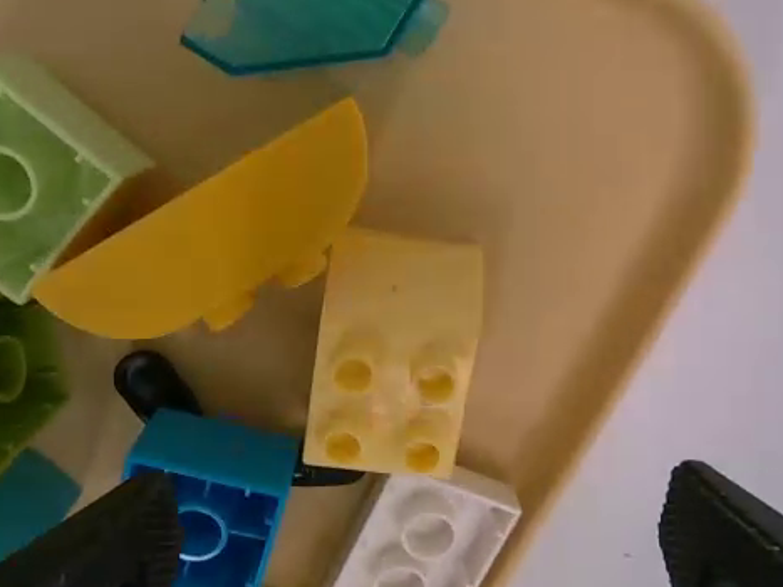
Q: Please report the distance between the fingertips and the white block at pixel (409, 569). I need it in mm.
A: 74 mm.
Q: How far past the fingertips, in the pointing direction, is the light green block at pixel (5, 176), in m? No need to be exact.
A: 0.04 m.
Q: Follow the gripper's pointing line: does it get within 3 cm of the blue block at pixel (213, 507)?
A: No.
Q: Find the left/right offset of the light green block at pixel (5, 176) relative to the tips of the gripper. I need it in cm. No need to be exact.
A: 8 cm to the left.
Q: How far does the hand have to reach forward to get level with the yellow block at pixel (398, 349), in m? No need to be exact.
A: 0.04 m.
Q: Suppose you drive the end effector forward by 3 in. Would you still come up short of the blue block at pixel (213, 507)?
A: No.
